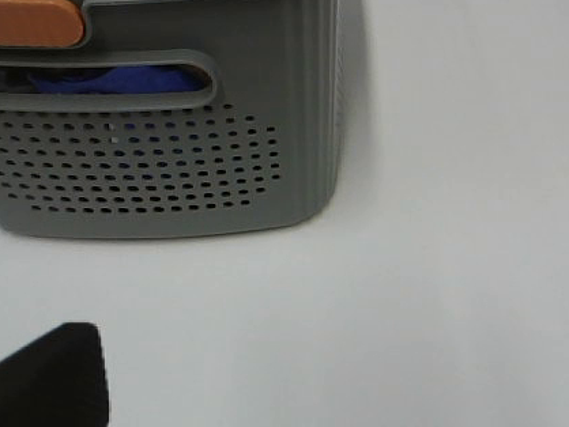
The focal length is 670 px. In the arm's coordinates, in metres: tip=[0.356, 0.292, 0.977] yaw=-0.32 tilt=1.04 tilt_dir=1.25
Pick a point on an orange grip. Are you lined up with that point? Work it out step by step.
Orange grip: pixel (11, 21)
Where the gripper would land if lowered straight down: below the image
Gap right in the image ≈ -0.154 m
Gap up in the image ≈ 0.188 m
Image right, in the arm's axes = (cos(yaw), sin(yaw)) = (cos(-0.32), sin(-0.32)) = (0.949, -0.315)
Image up, in the arm's axes = (-sin(yaw), cos(yaw)) = (0.315, 0.949)
Move = gap right × image right + gap up × image up = -0.154 × (0.949, -0.315) + 0.188 × (0.315, 0.949) = (-0.087, 0.227) m
New position = tip + move = (0.356, 0.292) + (-0.087, 0.227) = (0.269, 0.519) m
Distance to move = √((-0.087)² + 0.227²) = 0.243 m
Lined up (within 0.02 m)? 0.243 ≥ 0.02, so no
